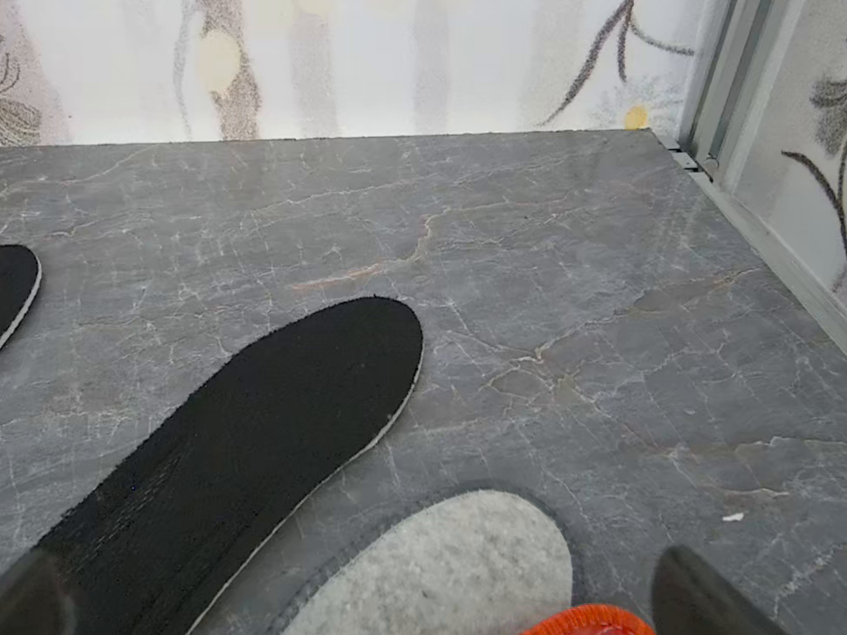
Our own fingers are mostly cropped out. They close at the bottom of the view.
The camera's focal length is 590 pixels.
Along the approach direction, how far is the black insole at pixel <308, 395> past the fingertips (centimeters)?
Approx. 14.6 centimeters.
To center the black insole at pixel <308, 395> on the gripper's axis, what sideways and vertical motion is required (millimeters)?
It's 18 millimeters left and 81 millimeters down.
